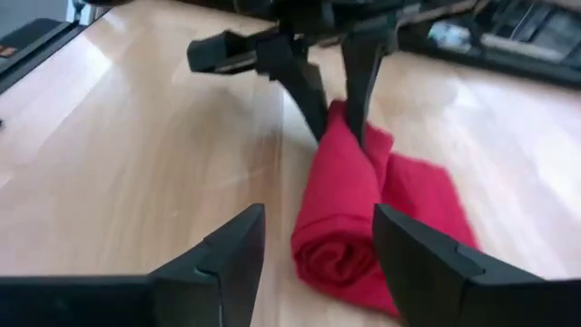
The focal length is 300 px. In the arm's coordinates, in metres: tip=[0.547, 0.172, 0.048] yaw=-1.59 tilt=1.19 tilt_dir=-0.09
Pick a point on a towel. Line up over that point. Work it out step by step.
Towel: pixel (349, 278)
Going straight down, the gripper lands at: (299, 270)
Error right in the image ≈ 0.024 m
Error up in the image ≈ -0.002 m
Image right, in the arm's axes = (cos(yaw), sin(yaw)) = (cos(-1.59), sin(-1.59)) = (-0.019, -1.000)
Image up, in the arm's axes = (-sin(yaw), cos(yaw)) = (1.000, -0.019)
Move = error right × image right + error up × image up = 0.024 × (-0.019, -1.000) + (-0.002) × (1.000, -0.019) = (-0.002, -0.024) m
Target = tip + move = (0.547, 0.172) + (-0.002, -0.024) = (0.545, 0.148) m
Distance to move = √((-0.002)² + (-0.024)²) = 0.024 m
Lined up before the move (within 0.02 m)? 0.024 ≥ 0.02, so no
